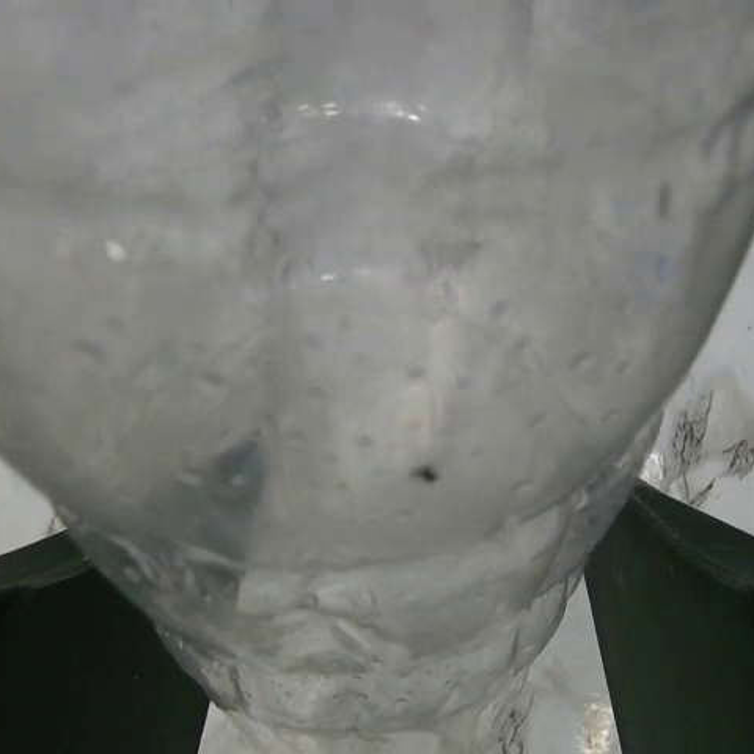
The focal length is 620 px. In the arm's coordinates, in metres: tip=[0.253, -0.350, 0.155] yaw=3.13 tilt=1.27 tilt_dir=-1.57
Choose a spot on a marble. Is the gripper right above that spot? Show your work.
Marble: at (735, 454)
Where the gripper would land: (432, 542)
Gap right in the picture ≈ 0.143 m
Gap up in the picture ≈ 0.040 m
Picture right, in the arm's axes = (cos(yaw), sin(yaw)) = (cos(3.13), sin(3.13)) = (-1.000, 0.012)
Picture up, in the arm's axes = (-sin(yaw), cos(yaw)) = (-0.012, -1.000)
Move = gap right × picture right + gap up × picture up = 0.143 × (-1.000, 0.012) + 0.040 × (-0.012, -1.000) = (-0.143, -0.038) m
Goal = tip + move = (0.253, -0.350) + (-0.143, -0.038) = (0.110, -0.388) m
Length of the move = √((-0.143)² + (-0.038)²) = 0.148 m
Lined up (within 0.02 m)? 0.148 ≥ 0.02, so no
